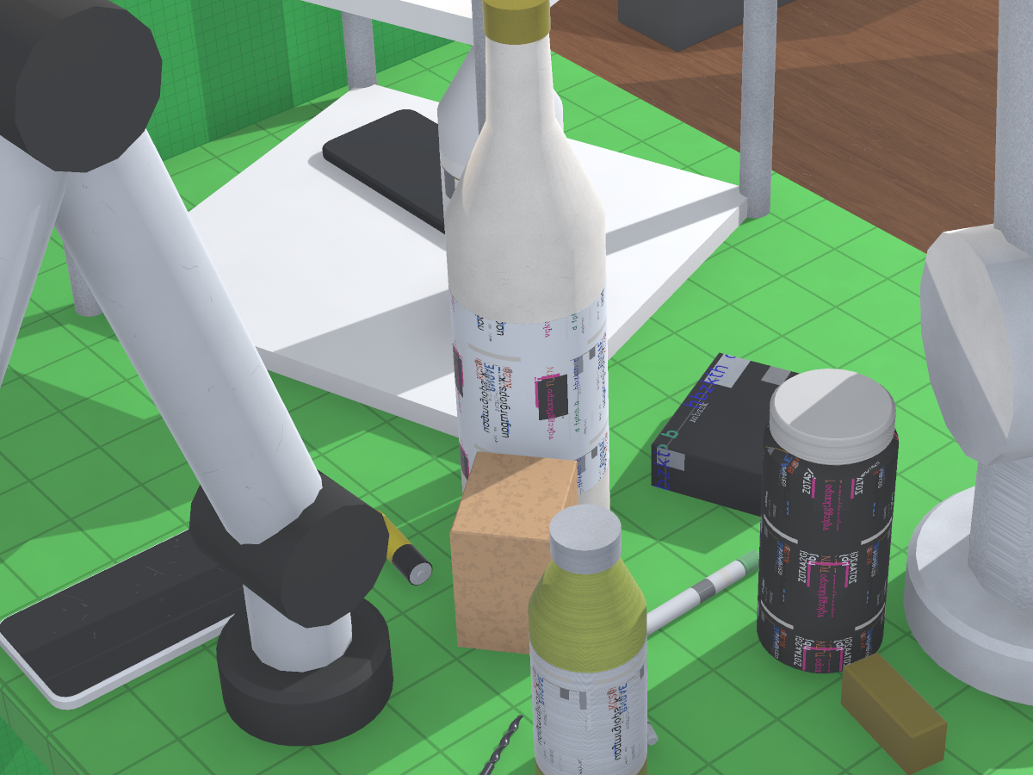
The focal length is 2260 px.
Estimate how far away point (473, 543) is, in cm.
105.7
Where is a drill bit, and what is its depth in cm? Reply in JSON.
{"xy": [501, 746], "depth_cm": 104.0}
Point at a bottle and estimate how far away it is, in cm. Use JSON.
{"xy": [528, 270], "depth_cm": 103.9}
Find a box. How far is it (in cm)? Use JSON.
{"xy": [719, 435], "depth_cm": 118.0}
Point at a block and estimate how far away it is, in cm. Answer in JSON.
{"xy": [893, 713], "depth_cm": 101.6}
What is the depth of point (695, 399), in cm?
120.6
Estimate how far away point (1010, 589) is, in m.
1.052
